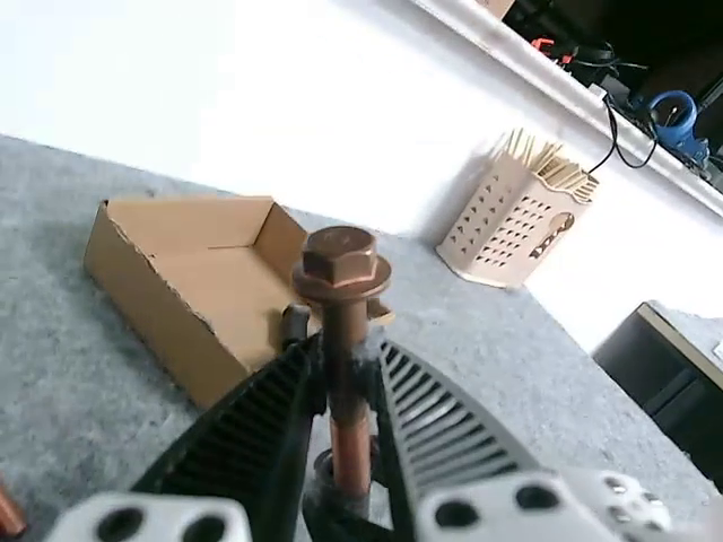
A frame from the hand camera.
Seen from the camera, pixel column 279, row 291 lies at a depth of 41.3 cm.
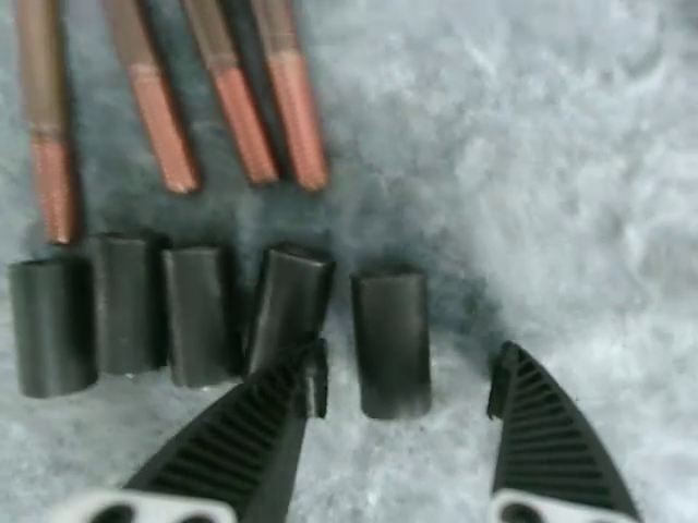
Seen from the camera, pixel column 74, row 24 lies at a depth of 12.7 cm.
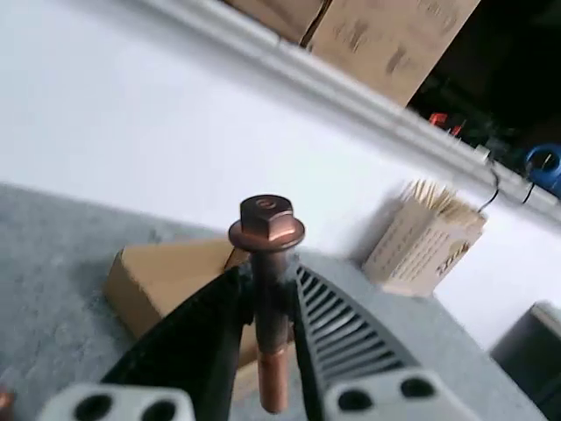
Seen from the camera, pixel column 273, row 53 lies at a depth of 42.9 cm.
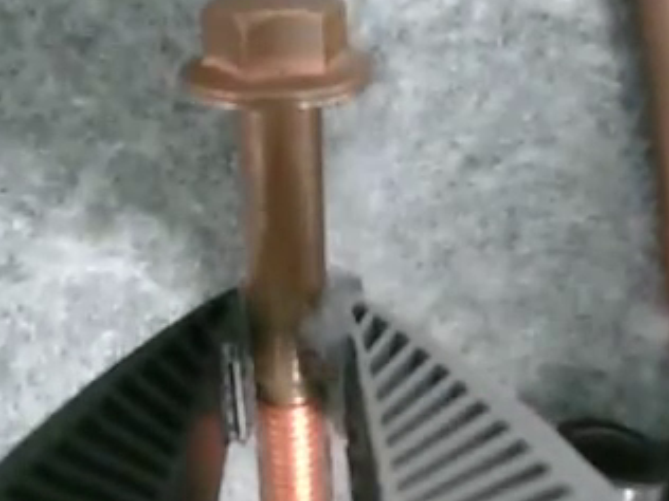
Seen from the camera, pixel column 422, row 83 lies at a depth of 13.0 cm.
